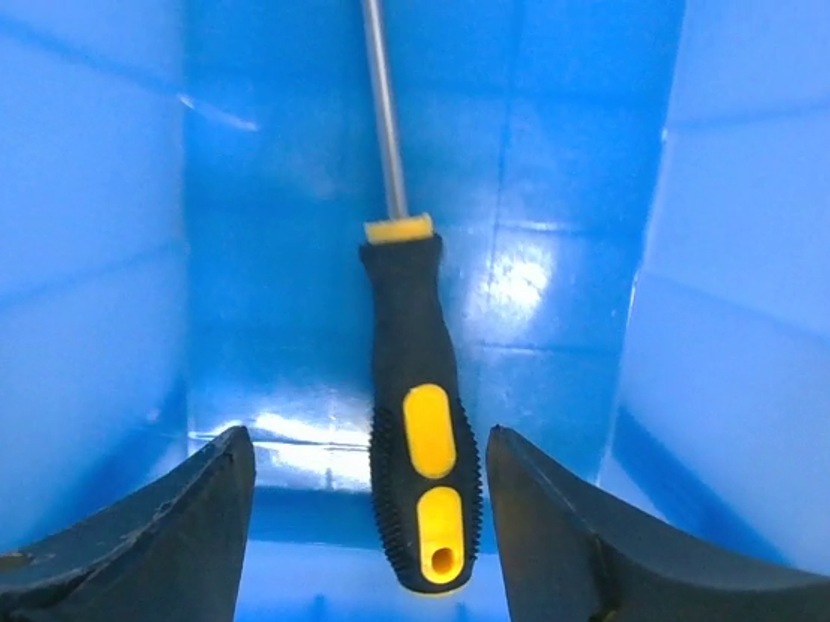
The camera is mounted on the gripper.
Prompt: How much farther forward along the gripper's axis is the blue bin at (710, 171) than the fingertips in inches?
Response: 1.8 inches

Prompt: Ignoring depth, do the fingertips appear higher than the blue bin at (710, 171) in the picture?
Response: no

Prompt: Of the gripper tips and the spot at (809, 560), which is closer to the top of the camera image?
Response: the gripper tips

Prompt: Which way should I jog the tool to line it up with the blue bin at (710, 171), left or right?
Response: right

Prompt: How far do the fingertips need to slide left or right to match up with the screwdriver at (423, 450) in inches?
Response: right 0.5 inches

